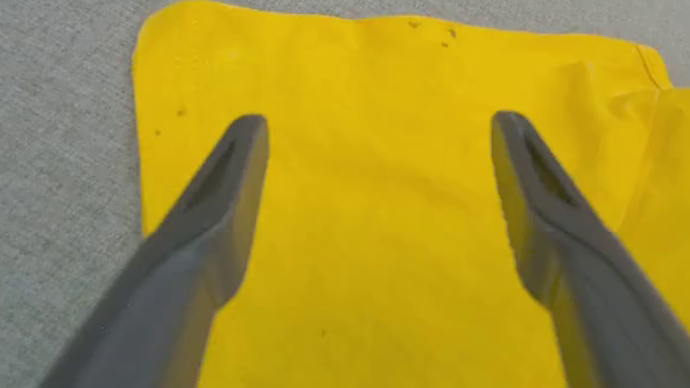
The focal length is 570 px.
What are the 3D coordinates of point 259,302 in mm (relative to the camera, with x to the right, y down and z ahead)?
(-22, 27, 154)

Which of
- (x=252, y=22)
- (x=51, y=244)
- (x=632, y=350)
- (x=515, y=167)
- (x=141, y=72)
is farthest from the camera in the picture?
(x=252, y=22)

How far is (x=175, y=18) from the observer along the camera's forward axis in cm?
18.5

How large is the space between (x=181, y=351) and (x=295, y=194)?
3.96 inches

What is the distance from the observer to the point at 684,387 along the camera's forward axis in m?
0.061

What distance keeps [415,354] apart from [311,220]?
46 mm

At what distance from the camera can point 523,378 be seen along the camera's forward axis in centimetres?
16.4

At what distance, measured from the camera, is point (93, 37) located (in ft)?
0.570

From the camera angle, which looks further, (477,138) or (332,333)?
(477,138)

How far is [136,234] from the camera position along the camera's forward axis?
0.152 metres

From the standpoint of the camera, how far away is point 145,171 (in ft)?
0.518

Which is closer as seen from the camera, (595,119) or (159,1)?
(159,1)

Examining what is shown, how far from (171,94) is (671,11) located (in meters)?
0.285

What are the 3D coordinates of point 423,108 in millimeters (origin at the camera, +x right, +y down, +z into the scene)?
(28, -30, 199)

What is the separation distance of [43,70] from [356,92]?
9.7 cm

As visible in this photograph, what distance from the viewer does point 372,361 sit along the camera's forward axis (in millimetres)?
155

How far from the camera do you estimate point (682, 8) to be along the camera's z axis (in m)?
0.314

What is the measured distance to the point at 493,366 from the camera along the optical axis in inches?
6.40

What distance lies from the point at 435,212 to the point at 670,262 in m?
0.074

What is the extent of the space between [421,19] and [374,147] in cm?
6.8

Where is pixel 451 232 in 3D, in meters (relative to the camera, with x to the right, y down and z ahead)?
(0.033, 0.011, 0.178)

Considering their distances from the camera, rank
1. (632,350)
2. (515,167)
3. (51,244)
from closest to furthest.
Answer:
(632,350) → (515,167) → (51,244)
